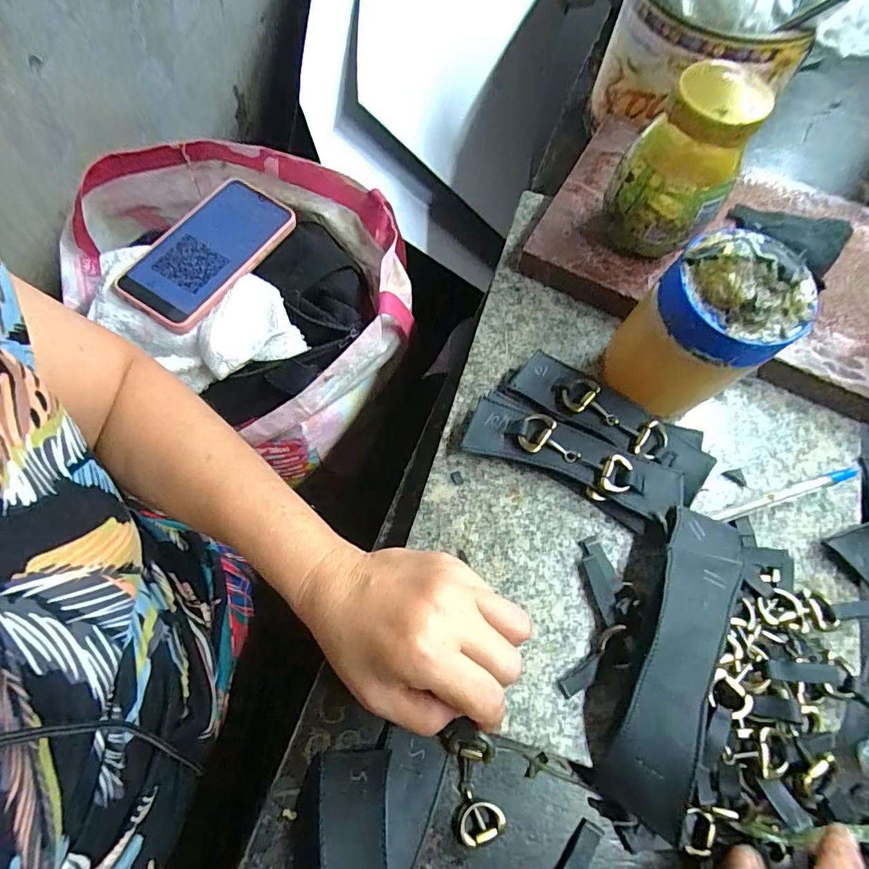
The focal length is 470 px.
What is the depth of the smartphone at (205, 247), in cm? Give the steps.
Edges: (144, 313), (268, 196)
Actual size across the view ≈ 15.5 cm
Size in the image = √((268 − 144)² + (313 − 196)²) = 170 px
Distance from the camera = focal length × actual size ÷ size in the image = 470 × 15.5 ÷ 170 = 42.9 cm
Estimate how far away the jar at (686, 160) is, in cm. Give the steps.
Edges: (741, 66), (627, 256)
Actual size across the view ≈ 14.4 cm
Size in the image = √((741 − 627)² + (256 − 66)²) = 222 px
Distance from the camera = focal length × actual size ÷ size in the image = 470 × 14.4 ÷ 222 = 30.5 cm
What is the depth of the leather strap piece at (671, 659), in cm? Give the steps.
Edges: (722, 523), (631, 817)
Actual size across the view ≈ 17.0 cm
Size in the image = √((722 − 631)² + (817 − 523)²) = 308 px
Distance from the camera = focal length × actual size ÷ size in the image = 470 × 17.0 ÷ 308 = 25.9 cm
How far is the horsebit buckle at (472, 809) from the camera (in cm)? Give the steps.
Edges: (458, 720), (483, 847)
Actual size across the view ≈ 7.1 cm
Size in the image = √((483 − 458)² + (847 − 720)²) = 129 px
Distance from the camera = focal length × actual size ÷ size in the image = 470 × 7.1 ÷ 129 = 25.9 cm
